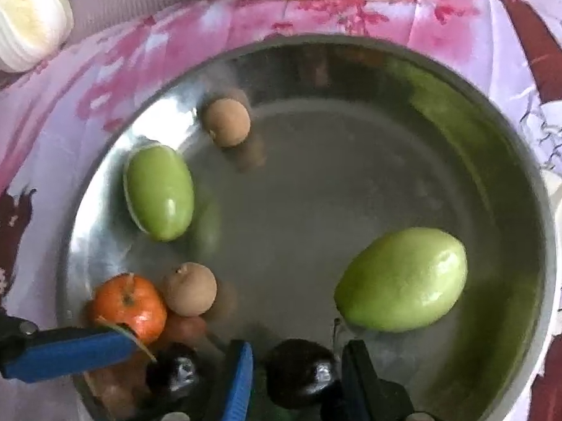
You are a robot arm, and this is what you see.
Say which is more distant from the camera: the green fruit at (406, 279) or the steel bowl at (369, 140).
the steel bowl

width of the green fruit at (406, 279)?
5.0 cm

